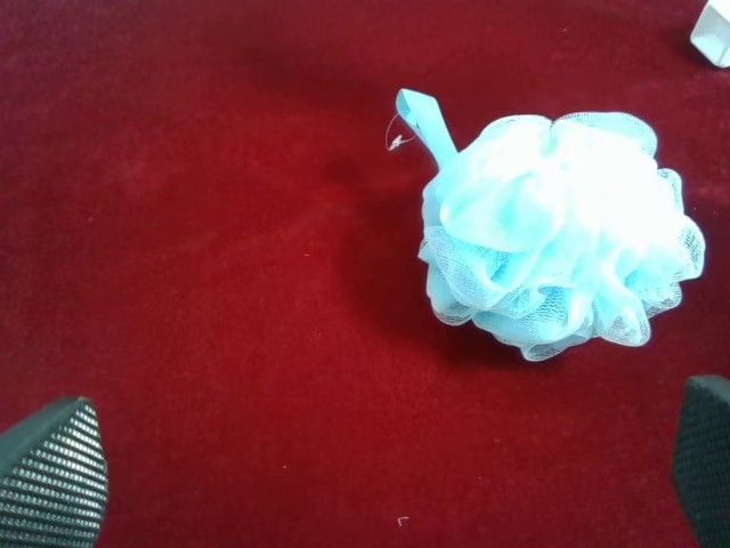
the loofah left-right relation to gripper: Right
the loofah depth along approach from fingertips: 205 mm
